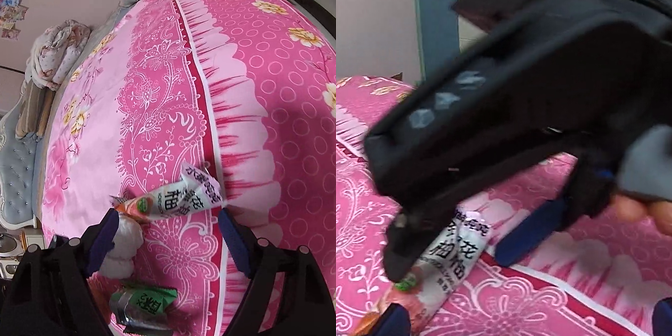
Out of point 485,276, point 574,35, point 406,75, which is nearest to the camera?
point 574,35

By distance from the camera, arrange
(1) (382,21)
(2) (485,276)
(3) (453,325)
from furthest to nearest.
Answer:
(1) (382,21) > (2) (485,276) > (3) (453,325)

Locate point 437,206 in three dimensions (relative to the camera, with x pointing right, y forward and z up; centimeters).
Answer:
(-2.2, 9.9, -1.2)

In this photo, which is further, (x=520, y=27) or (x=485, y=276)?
(x=485, y=276)

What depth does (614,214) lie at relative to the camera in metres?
0.227

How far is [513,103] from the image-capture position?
0.257 feet

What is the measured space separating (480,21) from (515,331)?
0.155m

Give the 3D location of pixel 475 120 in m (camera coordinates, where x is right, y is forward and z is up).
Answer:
(-0.007, 0.078, 0.012)

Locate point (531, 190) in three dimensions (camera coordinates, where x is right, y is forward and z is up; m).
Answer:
(0.023, 0.255, -0.019)

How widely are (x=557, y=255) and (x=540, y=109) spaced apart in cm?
13.2

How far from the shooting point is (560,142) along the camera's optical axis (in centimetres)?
10.0

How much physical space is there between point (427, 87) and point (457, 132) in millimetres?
16

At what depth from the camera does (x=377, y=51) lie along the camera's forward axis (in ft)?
4.938

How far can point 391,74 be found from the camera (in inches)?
64.04

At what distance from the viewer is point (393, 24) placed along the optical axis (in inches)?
59.00

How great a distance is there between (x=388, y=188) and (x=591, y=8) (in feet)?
0.234

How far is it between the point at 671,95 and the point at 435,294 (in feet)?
0.483

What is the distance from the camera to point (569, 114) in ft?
0.286

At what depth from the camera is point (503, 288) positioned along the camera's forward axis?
0.170m

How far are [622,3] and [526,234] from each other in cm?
13.0

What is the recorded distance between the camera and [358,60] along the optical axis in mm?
1452

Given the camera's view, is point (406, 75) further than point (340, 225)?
Yes
